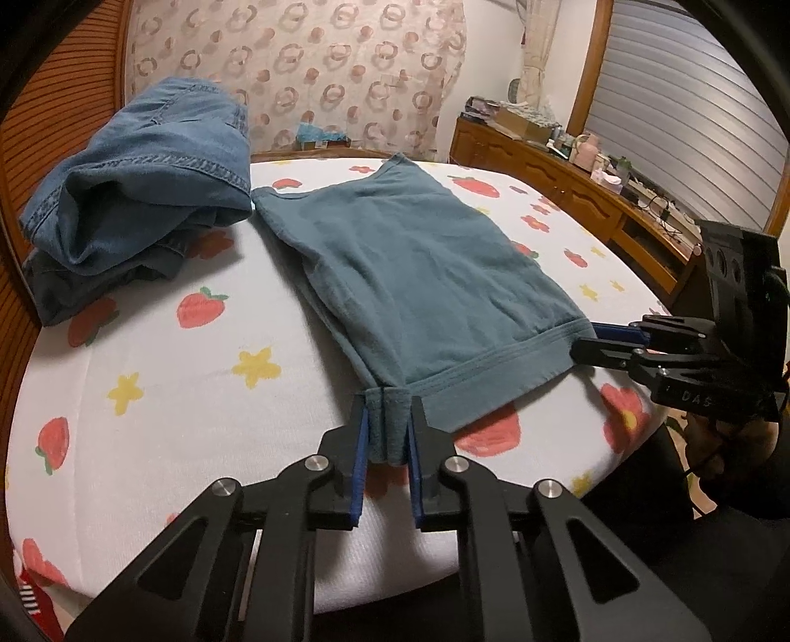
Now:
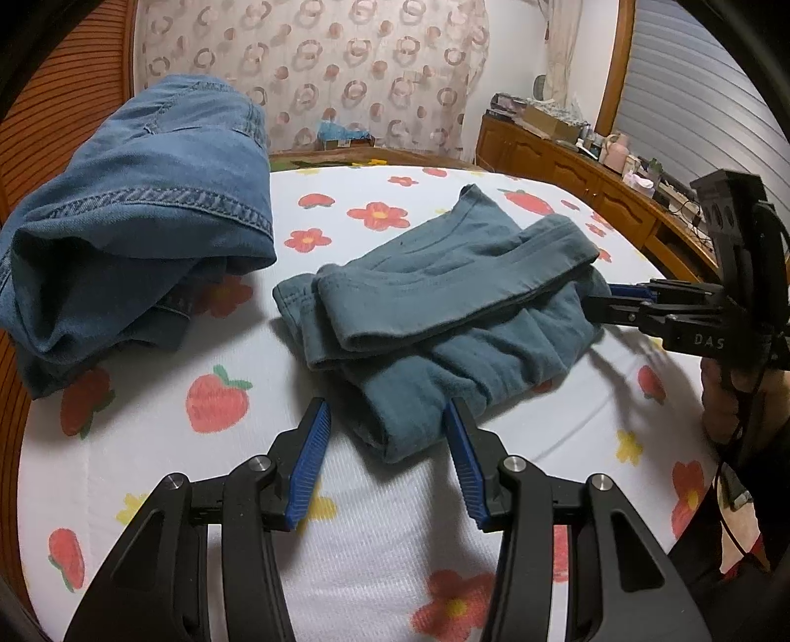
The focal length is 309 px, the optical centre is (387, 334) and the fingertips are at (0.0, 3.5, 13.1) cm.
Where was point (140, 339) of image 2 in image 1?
[147, 266]
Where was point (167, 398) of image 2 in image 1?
[162, 310]
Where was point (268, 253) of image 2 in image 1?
[247, 207]
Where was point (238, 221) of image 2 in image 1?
[227, 182]
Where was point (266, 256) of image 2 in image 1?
[245, 208]
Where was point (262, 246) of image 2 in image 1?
[243, 201]
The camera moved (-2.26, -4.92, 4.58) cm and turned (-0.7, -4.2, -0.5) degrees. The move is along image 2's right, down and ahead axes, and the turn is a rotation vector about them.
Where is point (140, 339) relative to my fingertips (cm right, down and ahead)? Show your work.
Same point in image 1: (147, 266)
Lens distortion: too large to triangulate
Estimated depth ≈ 11.4 cm
Right of the camera ≈ -12.0 cm
Down from the camera ≈ 0.2 cm
Offset = (right, down, depth) − fingertips = (-12.0, 0.2, 11.4) − (0.0, 3.5, 13.1) = (-12.0, -3.3, -1.7) cm
Between the fingers? no
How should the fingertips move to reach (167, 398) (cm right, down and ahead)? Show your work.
Same point in image 1: (162, 310)
Lens distortion: too large to triangulate
Estimated depth ≈ 11.9 cm
Right of the camera ≈ -10.7 cm
Down from the camera ≈ 3.1 cm
Offset = (right, down, depth) − fingertips = (-10.7, 3.1, 11.9) − (0.0, 3.5, 13.1) = (-10.7, -0.4, -1.2) cm
Between the fingers? no
